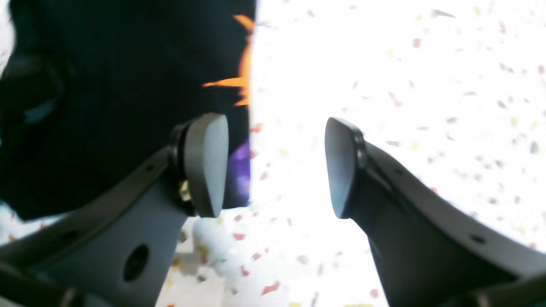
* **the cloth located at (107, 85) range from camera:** 0.217 meters.
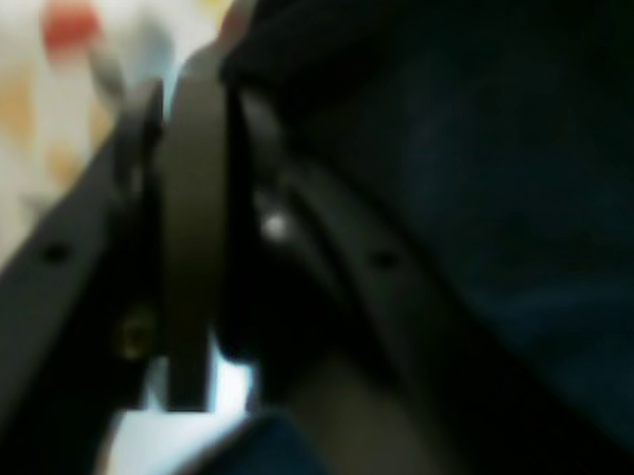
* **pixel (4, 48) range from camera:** 0.146 meters.
